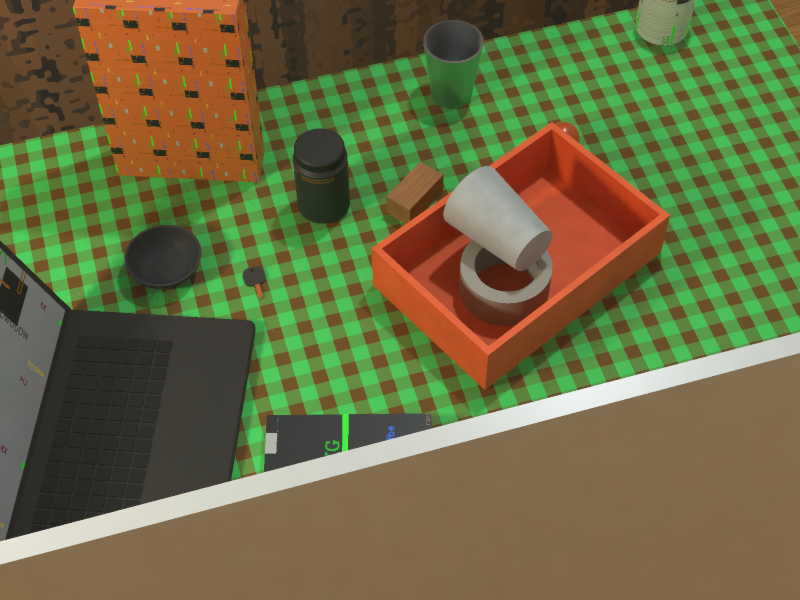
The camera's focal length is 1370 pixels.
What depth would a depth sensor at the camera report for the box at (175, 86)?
5.4ft

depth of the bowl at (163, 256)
5.6ft

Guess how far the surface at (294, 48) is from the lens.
7.2ft

